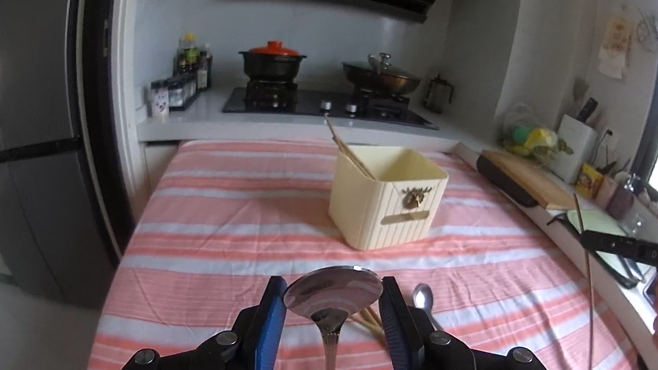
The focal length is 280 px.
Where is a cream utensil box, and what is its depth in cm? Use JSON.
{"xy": [390, 209], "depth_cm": 40.8}
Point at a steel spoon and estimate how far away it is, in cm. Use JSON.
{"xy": [421, 294], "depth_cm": 35.5}
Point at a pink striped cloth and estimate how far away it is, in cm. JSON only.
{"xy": [232, 215], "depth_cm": 45.9}
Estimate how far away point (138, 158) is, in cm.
66.5
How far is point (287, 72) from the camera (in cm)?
90.5
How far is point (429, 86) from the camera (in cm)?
128.8
